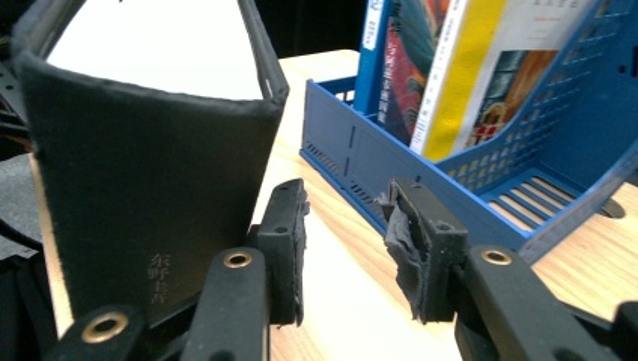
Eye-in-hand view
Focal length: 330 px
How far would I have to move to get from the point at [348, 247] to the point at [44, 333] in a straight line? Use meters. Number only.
0.261

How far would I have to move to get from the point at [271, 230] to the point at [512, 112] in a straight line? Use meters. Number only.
0.319

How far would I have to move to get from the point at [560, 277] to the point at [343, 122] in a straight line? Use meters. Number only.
0.242

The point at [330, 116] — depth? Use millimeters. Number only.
331

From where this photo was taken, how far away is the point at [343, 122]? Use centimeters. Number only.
31.4

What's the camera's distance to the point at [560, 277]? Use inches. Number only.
11.5

